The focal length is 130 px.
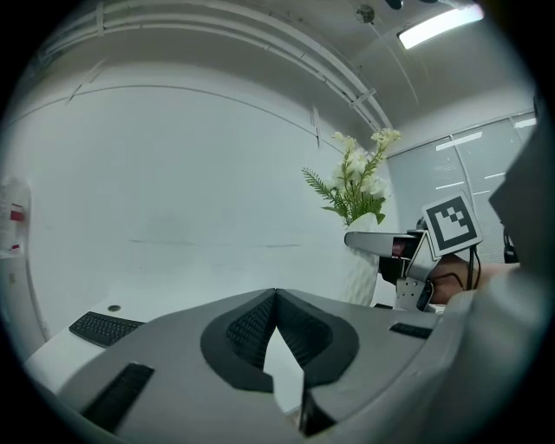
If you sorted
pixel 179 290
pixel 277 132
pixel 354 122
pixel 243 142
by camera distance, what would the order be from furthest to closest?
pixel 354 122 → pixel 277 132 → pixel 243 142 → pixel 179 290

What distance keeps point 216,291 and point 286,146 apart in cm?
122.5

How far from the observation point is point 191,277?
1.980 ft

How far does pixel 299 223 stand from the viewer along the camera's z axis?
101.2cm

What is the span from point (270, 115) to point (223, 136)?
0.559 meters

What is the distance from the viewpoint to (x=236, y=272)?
0.730 metres

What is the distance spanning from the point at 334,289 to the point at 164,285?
4.367 ft

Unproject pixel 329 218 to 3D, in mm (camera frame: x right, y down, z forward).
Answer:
(482, -30, 1195)

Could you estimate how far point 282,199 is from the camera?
3.160 feet

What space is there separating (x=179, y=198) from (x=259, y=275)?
0.669 meters

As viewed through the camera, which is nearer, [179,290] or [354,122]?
[179,290]

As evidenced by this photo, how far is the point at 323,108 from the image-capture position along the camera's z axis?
5.032 ft

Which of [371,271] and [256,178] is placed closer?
[371,271]

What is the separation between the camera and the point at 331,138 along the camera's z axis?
145.6 centimetres

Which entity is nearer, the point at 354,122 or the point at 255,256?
the point at 255,256

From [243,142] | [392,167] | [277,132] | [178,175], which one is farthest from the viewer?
[392,167]

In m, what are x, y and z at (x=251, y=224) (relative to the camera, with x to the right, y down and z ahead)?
(-0.168, 0.013, 0.821)

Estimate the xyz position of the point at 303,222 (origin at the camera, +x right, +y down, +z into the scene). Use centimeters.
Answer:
(20.5, 0.3, 103.5)

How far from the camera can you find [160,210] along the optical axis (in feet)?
1.866

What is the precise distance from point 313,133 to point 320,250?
1245 mm

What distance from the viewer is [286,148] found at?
1.057 m

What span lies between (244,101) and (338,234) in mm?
1537

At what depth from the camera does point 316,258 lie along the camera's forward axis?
1.057 meters
